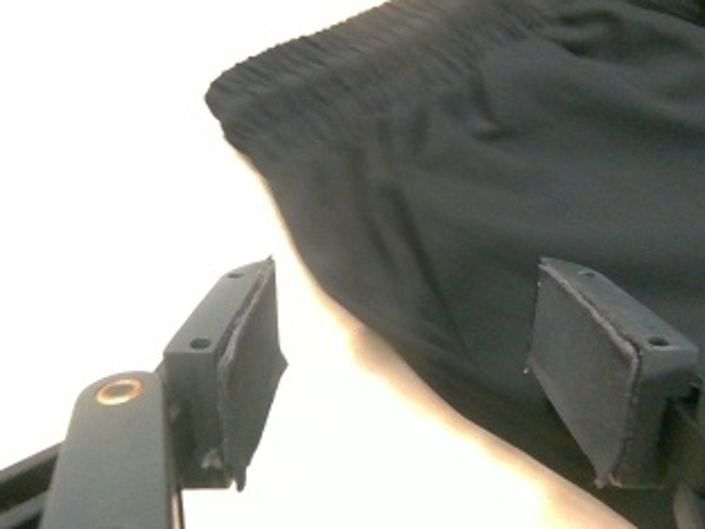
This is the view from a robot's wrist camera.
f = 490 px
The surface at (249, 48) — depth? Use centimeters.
21.6 centimeters.

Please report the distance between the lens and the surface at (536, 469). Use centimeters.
11.6 centimeters.

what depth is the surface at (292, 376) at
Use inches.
5.6 inches.

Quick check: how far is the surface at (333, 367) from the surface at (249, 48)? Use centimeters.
14.9 centimeters.

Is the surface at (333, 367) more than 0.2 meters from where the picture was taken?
Nope.

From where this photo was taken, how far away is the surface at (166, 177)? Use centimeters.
17.8 centimeters.

